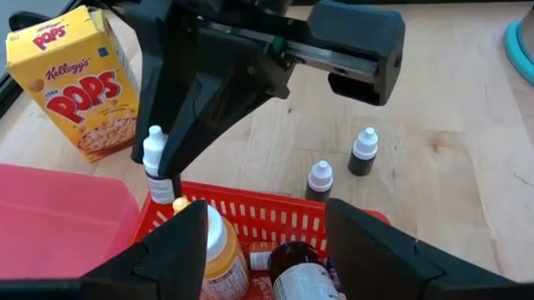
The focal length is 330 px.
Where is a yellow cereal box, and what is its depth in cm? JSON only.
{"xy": [81, 80], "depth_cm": 25.0}
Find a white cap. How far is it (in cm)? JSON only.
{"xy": [216, 230], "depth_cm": 15.4}
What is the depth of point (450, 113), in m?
0.290
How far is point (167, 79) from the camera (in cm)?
17.5
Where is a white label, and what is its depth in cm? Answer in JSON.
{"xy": [307, 291], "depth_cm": 17.5}
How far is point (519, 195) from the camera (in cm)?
23.8
